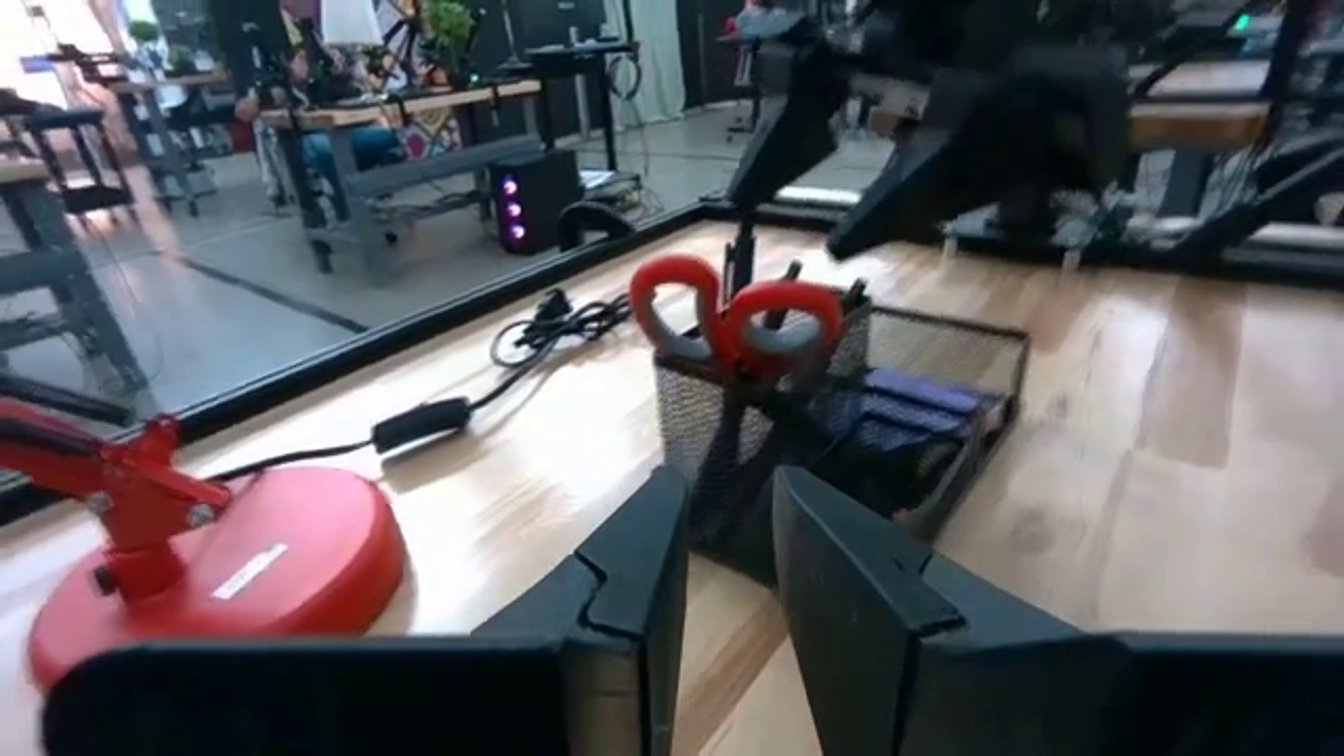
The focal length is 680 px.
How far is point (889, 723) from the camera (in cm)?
6.4
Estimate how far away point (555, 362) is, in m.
0.528
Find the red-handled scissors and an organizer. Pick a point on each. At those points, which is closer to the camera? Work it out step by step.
Red-handled scissors: pixel (752, 349), depth: about 25.3 cm
Organizer: pixel (893, 416), depth: about 34.8 cm
Compare the depths: 25.3 < 34.8
Answer: red-handled scissors
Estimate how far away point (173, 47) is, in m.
4.609
